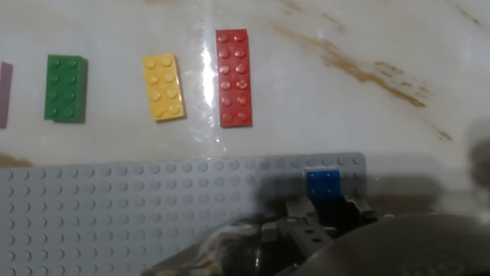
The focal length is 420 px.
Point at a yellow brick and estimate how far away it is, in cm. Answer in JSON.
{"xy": [164, 93], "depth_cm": 20.9}
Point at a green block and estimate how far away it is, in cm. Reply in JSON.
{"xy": [67, 66], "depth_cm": 20.7}
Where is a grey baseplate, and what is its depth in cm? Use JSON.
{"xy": [85, 220], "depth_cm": 20.9}
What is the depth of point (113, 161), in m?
0.213
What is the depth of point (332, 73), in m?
0.219
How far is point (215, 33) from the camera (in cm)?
21.3
